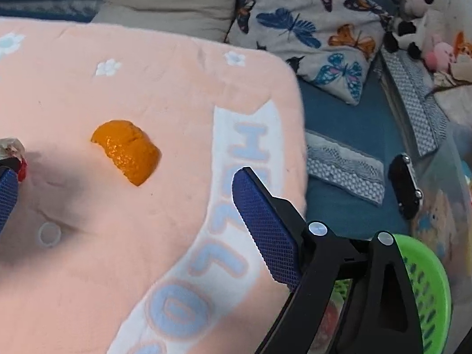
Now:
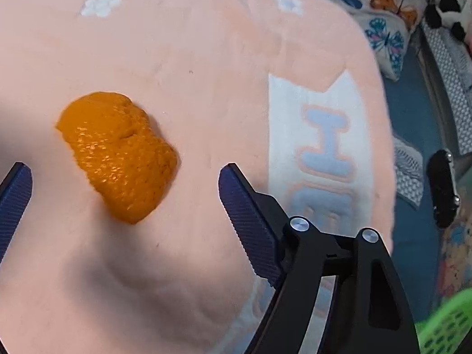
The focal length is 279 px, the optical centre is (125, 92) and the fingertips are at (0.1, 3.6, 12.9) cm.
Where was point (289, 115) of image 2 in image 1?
[226, 128]
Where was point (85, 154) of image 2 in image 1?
[111, 150]
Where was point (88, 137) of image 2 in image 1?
[112, 141]
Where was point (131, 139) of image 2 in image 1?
[134, 141]
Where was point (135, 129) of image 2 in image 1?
[136, 137]
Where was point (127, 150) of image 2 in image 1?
[132, 146]
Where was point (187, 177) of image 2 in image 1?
[165, 162]
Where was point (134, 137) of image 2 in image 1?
[136, 140]
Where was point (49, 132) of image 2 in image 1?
[87, 142]
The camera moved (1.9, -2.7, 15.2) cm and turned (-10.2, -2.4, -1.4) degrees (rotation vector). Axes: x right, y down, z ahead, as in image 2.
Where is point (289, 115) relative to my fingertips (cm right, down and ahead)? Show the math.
Same point in image 1: (226, 128)
Lens distortion: too large to triangulate
Depth by eye ≈ 18.0 cm
Right of the camera ≈ 12.1 cm
Down from the camera ≈ 1.8 cm
From the fingertips = (right, down, depth) - fingertips = (12.1, 1.8, 18.0) - (0.1, 3.6, 12.9) = (12.0, -1.8, 5.1) cm
Between the fingers? no
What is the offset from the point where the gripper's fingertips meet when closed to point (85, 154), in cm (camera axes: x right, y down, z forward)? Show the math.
Same point in image 1: (111, 150)
Lens distortion: small
Corrected for the turn = (111, 150) rotated by (10.2, 2.4, 1.4) degrees = (122, 99)
Disparity in y = 99 - 154 = -55 px
Pixels from centre = 99 - 92 = 7 px
Depth = (focal length · move down - pixels from centre · move ahead) / disparity = (279 · (-2.7) - 7 · 15.2) / (-55) = (-753.3 - 106.4) / (-55) = -859.7 / (-55) = 15.6 cm
Right of the camera = (x - centre x) · depth / focal length = (85 - 125) · 15.6 / 279 = -2.2 cm
Down from the camera = (y - centre y) · depth / focal length = (154 - 92) · 15.6 / 279 = 3.5 cm
From the fingertips = (right, down, depth) - fingertips = (-2.2, 3.5, 15.6) - (0.1, 3.6, 12.9) = (-2.3, -0.1, 2.7) cm
Between the fingers? no
